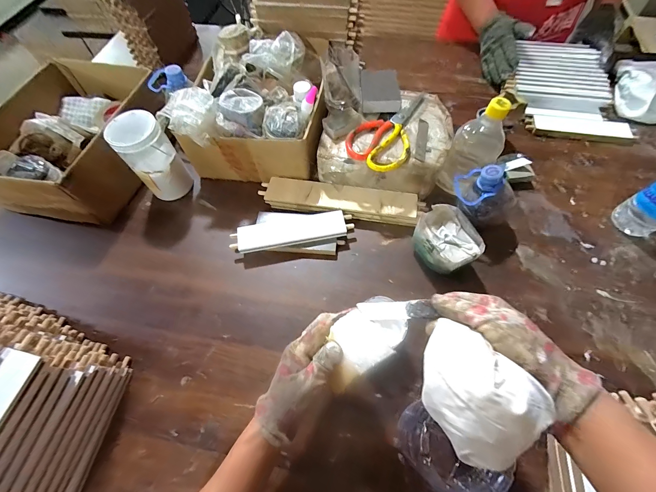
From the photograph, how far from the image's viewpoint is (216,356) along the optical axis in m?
0.442

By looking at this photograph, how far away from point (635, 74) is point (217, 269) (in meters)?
0.982

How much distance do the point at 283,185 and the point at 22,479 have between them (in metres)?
0.507

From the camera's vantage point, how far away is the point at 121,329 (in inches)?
18.27

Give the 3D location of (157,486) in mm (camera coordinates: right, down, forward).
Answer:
(-219, 309, 368)

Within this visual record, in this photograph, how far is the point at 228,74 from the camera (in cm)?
52.3

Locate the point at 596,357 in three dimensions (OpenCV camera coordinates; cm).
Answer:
(39.9, 16.6, 42.7)

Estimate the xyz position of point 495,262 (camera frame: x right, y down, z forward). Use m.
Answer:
(0.294, 0.029, 0.505)

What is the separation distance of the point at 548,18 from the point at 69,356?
47.27 inches

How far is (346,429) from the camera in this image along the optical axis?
39.8cm

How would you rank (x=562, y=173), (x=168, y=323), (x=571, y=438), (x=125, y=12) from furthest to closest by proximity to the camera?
(x=125, y=12) → (x=562, y=173) → (x=168, y=323) → (x=571, y=438)

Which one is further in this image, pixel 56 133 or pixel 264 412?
pixel 56 133

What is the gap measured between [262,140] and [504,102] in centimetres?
38.3

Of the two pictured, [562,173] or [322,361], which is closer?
[322,361]

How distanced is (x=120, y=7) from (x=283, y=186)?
1.845 ft

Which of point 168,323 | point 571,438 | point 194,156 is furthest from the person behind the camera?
point 194,156

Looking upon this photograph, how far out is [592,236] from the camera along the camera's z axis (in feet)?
1.688

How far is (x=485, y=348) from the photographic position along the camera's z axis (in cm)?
25.1

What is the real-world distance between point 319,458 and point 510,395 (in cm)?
28.2

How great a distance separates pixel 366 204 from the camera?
529 mm

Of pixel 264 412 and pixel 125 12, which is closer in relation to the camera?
pixel 264 412

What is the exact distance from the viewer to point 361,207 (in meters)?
0.528

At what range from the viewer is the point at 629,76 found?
2.129ft
